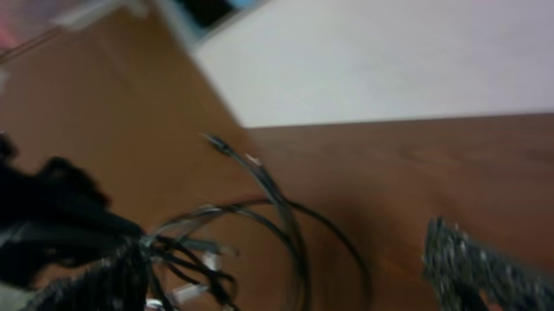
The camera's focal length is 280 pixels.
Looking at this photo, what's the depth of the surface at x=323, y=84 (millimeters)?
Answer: approx. 700mm
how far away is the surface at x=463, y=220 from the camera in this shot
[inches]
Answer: approx. 14.8in
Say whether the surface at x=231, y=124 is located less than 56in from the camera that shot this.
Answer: yes
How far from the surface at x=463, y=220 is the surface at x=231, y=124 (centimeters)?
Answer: approx. 89.1cm
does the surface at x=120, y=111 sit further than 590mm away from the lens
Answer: yes
